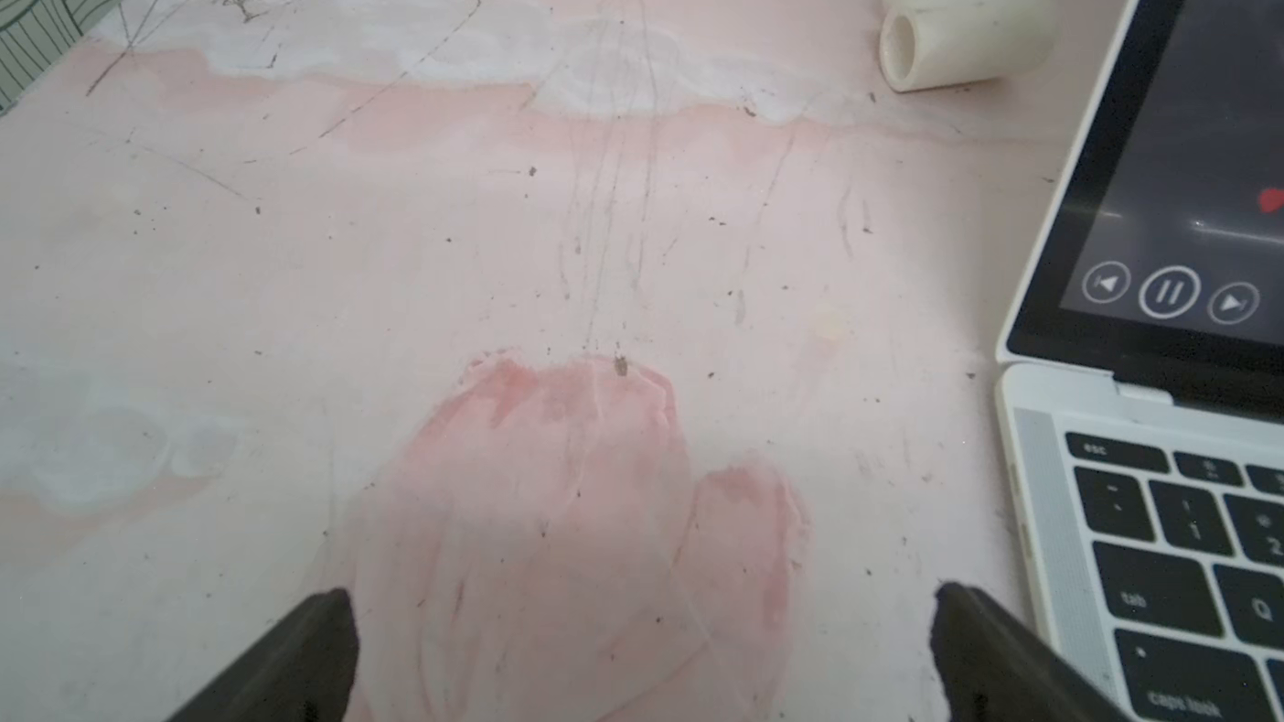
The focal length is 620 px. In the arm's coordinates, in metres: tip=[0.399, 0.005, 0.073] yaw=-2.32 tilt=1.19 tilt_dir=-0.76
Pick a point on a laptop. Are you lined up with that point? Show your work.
Laptop: pixel (1267, 385)
Spot straight below the gripper: (639, 699)
Gap right in the picture ≈ 0.184 m
Gap up in the picture ≈ 0.071 m
Picture right, in the arm's axes = (cos(yaw), sin(yaw)) = (cos(-2.32), sin(-2.32)) = (-0.681, -0.732)
Picture up, in the arm's axes = (-sin(yaw), cos(yaw)) = (0.732, -0.681)
Move = gap right × picture right + gap up × picture up = 0.184 × (-0.681, -0.732) + 0.071 × (0.732, -0.681) = (-0.073, -0.183) m
Goal = tip + move = (0.399, 0.005) + (-0.073, -0.183) = (0.326, -0.178) m
Length of the move = √((-0.073)² + (-0.183)²) = 0.197 m
Lined up (within 0.02 m)? 0.197 ≥ 0.02, so no
